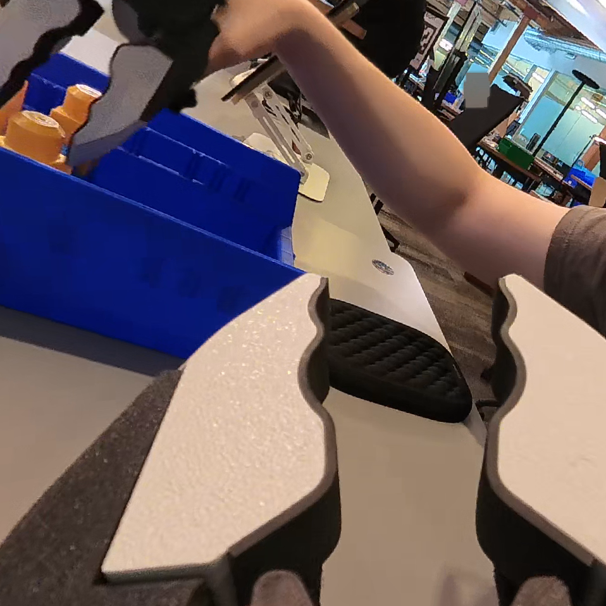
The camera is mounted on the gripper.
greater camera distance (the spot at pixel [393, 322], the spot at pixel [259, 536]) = spot at pixel [393, 322]
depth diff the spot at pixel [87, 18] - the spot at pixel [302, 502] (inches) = 10.3
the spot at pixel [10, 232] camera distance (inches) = 12.6
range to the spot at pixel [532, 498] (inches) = 2.5
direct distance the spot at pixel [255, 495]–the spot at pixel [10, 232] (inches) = 11.6
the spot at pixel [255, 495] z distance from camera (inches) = 2.9
